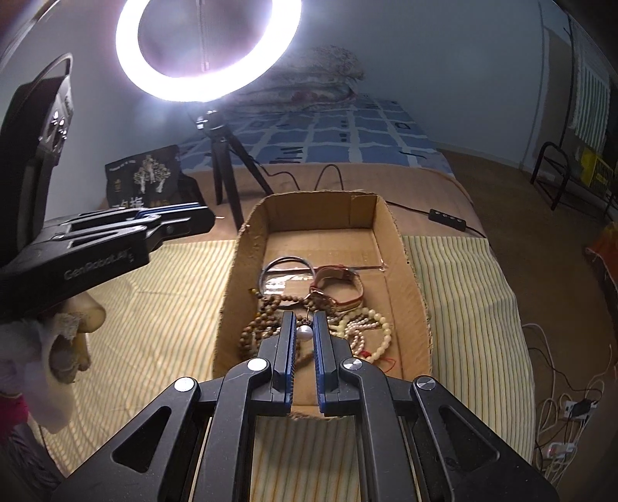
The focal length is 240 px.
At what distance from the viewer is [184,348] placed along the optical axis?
0.239 m

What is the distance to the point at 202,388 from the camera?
0.216ft

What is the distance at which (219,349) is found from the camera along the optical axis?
0.589 ft

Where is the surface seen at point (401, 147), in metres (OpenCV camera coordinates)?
(0.282, -0.316, 0.594)

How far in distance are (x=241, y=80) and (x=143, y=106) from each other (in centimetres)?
71.8

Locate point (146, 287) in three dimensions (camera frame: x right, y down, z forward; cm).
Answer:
(-24.3, 4.8, 30.7)

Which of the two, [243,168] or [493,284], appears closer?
[493,284]

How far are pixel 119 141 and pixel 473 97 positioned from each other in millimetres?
1903

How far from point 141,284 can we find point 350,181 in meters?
0.423

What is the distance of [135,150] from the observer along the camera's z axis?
634 mm

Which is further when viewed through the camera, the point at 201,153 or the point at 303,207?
the point at 201,153

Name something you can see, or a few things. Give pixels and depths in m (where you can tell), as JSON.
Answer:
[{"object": "black bangle", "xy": [287, 260]}, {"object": "cardboard box", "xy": [413, 270]}, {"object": "watch", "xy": [340, 288], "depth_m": 0.276}, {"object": "beaded bracelets", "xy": [367, 328]}]

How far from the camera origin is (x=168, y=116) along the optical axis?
756 millimetres

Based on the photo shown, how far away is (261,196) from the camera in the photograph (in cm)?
44.4

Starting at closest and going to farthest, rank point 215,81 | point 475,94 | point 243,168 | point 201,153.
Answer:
1. point 215,81
2. point 243,168
3. point 201,153
4. point 475,94

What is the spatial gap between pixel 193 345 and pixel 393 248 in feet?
0.847

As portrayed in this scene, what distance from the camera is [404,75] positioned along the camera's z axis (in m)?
1.037

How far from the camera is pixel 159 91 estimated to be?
22.5 centimetres
